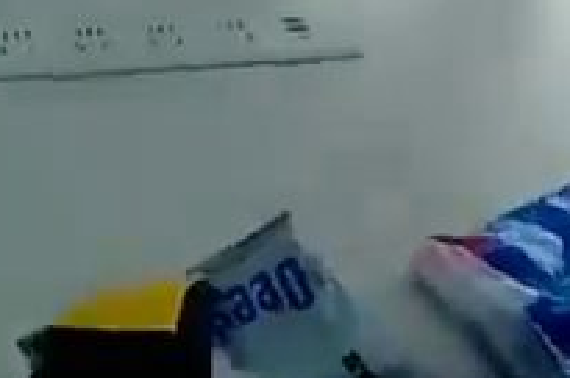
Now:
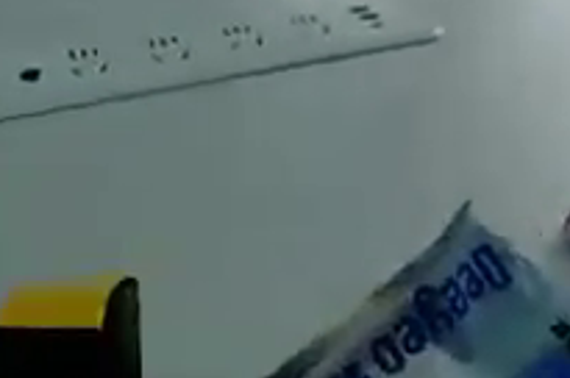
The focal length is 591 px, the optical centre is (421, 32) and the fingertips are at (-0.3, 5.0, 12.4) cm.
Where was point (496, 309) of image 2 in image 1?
[290, 327]
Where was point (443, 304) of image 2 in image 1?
[225, 308]
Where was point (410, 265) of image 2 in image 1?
[202, 263]
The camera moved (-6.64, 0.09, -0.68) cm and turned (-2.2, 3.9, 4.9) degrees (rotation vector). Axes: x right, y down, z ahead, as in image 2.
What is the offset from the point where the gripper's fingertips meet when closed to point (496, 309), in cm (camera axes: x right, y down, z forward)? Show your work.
Match in image 1: (290, 327)
Lens distortion: too large to triangulate
Depth by eye: about 16.5 cm
Right of the camera: about 2.3 cm
Down from the camera: about 8.5 cm
From the fingertips = (right, down, depth) - fingertips = (2.3, 8.5, 16.5) - (-0.3, 5.0, 12.4) = (2.6, 3.5, 4.1) cm
Between the fingers? no
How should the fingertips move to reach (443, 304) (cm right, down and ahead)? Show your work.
Match in image 1: (225, 308)
Lens distortion: too large to triangulate
Depth by eye: about 15.8 cm
Right of the camera: about 0.6 cm
Down from the camera: about 7.9 cm
From the fingertips = (right, down, depth) - fingertips = (0.6, 7.9, 15.8) - (-0.3, 5.0, 12.4) = (0.9, 2.9, 3.4) cm
Between the fingers? no
